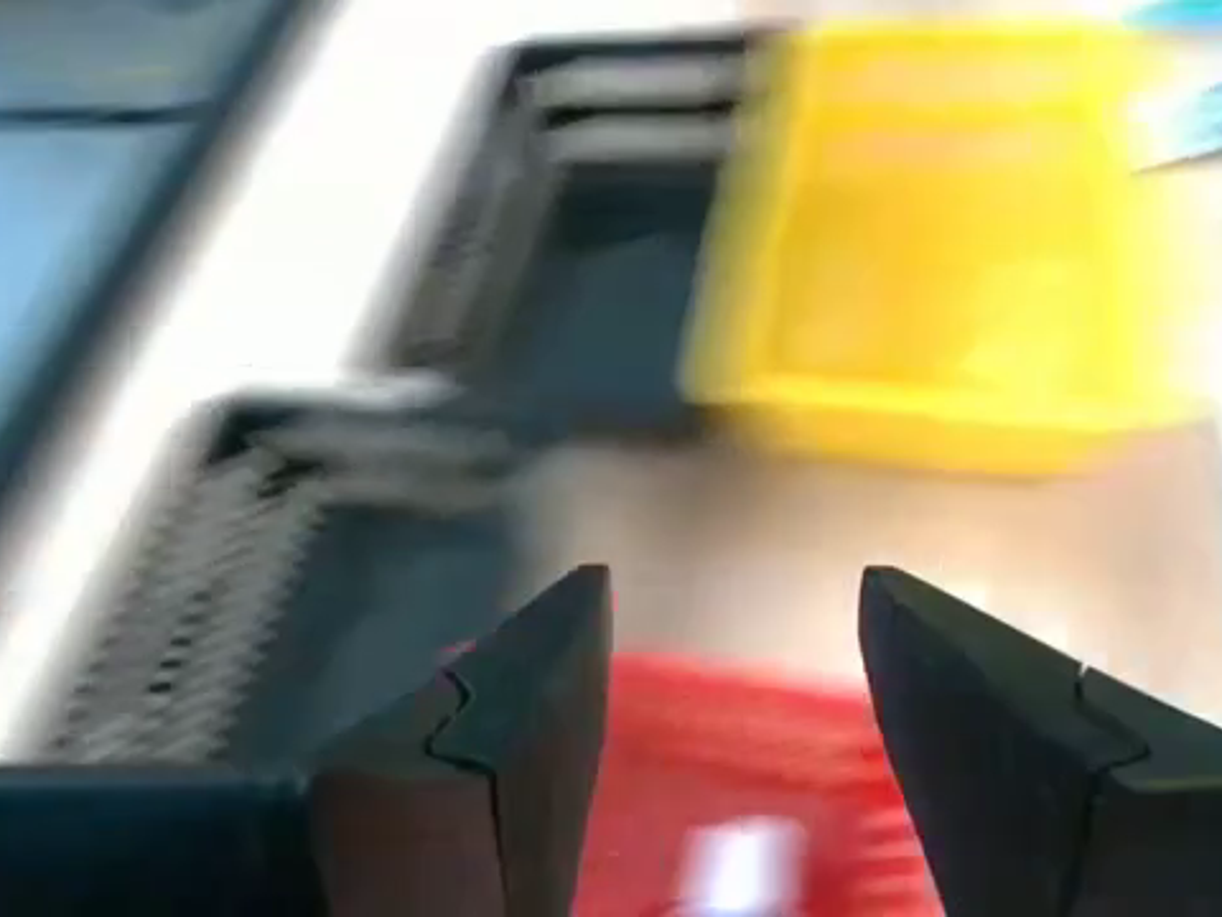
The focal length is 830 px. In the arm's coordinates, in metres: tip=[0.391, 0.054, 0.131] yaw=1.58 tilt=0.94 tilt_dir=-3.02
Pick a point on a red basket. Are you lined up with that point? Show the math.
Red basket: at (762, 762)
Where the gripper would land if it went straight down: (783, 807)
Offset right in the image ≈ -0.004 m
Offset up in the image ≈ 0.009 m
Image right, in the arm's axes = (cos(yaw), sin(yaw)) = (cos(1.58), sin(1.58)) = (-0.009, 1.000)
Image up, in the arm's axes = (-sin(yaw), cos(yaw)) = (-1.000, -0.009)
Move = offset right * image right + offset up * image up = -0.004 * (-0.009, 1.000) + 0.009 * (-1.000, -0.009) = (-0.009, -0.004) m
Goal = tip + move = (0.391, 0.054) + (-0.009, -0.004) = (0.382, 0.050) m
Distance to move = sqrt((-0.009)^2 + (-0.004)^2) = 0.010 m
Lined up (within 0.02 m)? 0.010 < 0.02, so yes
